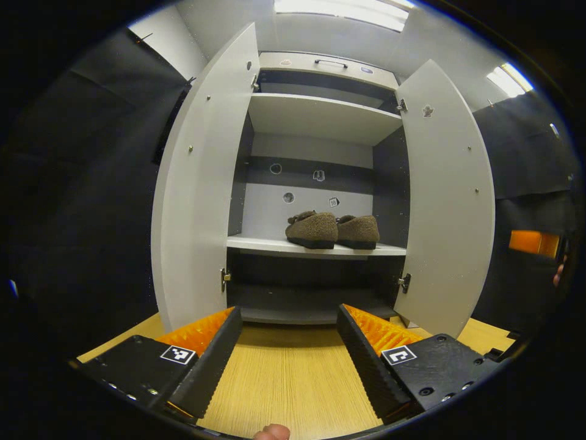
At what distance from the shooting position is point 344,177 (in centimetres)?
68.7

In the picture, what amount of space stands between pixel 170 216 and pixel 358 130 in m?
0.63

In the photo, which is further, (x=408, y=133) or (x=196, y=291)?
(x=408, y=133)

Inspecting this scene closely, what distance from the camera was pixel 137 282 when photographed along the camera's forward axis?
674 mm

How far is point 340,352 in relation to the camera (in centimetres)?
37.9

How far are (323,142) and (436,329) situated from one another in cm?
73.7

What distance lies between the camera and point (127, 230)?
0.65 metres

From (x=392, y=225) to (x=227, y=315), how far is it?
537mm

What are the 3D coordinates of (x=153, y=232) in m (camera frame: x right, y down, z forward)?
(-0.144, 0.014, 0.163)

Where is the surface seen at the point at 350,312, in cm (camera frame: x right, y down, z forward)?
(4.5, 8.0, 13.0)

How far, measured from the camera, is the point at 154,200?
0.536 ft

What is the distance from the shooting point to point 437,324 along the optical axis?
0.25 m

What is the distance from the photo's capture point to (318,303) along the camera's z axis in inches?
19.10

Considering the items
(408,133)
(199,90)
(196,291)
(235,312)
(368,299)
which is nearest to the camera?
(235,312)

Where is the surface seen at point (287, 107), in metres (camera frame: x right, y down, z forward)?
(-0.016, -0.373, 0.481)

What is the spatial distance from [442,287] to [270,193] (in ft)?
1.97

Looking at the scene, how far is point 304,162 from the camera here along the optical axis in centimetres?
67.6

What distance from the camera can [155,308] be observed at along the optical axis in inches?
30.07

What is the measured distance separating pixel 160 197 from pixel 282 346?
48.1 centimetres

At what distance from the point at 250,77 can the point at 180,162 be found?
15.95 inches

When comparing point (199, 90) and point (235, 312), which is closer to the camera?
point (235, 312)

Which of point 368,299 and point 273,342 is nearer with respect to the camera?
point 273,342

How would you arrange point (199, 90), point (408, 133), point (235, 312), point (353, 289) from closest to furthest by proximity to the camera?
1. point (235, 312)
2. point (199, 90)
3. point (408, 133)
4. point (353, 289)
